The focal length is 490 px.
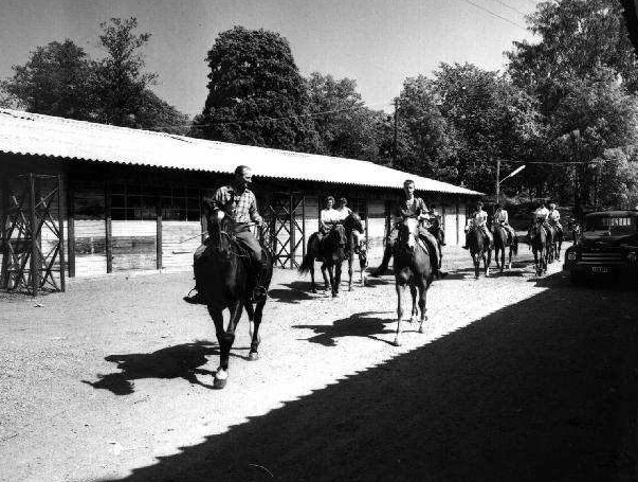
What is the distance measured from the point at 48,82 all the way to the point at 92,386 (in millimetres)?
54250

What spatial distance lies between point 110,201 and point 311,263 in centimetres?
691

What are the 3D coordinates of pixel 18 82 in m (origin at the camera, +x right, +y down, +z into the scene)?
(-32.29, -17.06, 52.84)

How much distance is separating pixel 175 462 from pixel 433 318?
6.53m

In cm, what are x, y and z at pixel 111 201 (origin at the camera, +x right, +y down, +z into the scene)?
(-657, -124, 1557)

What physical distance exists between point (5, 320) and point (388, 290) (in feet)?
29.2

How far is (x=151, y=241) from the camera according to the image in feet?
54.7

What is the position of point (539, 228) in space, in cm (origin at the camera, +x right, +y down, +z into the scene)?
(730, -42, 1623)

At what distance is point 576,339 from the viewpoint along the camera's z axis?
7.64 m

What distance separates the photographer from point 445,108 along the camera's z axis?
51518 millimetres

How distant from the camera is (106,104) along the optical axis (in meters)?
43.9

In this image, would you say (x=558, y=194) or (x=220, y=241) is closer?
(x=220, y=241)

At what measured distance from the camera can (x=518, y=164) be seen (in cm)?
4491

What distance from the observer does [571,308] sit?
10267 mm

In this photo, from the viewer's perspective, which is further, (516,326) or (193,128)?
(193,128)

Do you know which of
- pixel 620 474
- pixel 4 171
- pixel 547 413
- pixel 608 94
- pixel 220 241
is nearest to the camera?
pixel 620 474

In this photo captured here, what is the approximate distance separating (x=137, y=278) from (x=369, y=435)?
505 inches

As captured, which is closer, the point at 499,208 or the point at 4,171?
the point at 4,171

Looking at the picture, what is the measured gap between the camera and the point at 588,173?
131 ft

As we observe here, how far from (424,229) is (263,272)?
3733 millimetres

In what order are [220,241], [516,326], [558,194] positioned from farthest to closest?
[558,194] > [516,326] > [220,241]

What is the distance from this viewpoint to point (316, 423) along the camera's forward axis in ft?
15.3

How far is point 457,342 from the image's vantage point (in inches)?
299
